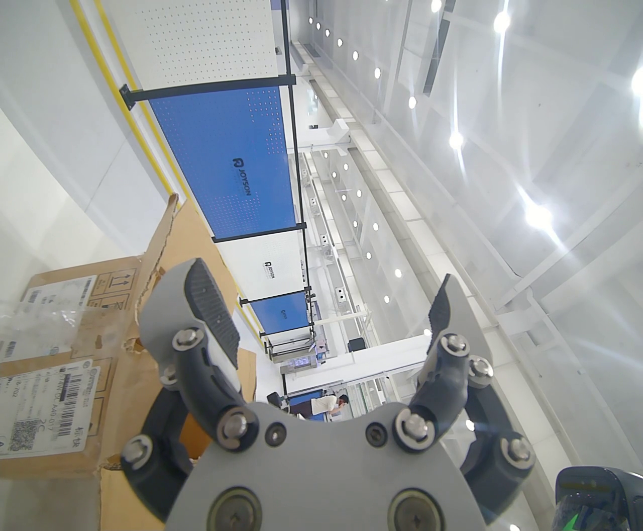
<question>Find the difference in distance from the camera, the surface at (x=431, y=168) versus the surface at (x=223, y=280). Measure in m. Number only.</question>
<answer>5.40</answer>
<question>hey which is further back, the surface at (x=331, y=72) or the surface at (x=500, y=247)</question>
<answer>surface at (x=331, y=72)</answer>
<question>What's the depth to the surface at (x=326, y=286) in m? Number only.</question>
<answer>7.38</answer>
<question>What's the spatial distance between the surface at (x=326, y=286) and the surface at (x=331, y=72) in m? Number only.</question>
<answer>8.03</answer>
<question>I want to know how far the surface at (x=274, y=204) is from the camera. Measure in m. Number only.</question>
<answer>2.44</answer>
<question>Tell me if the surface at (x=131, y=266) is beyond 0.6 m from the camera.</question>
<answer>no</answer>
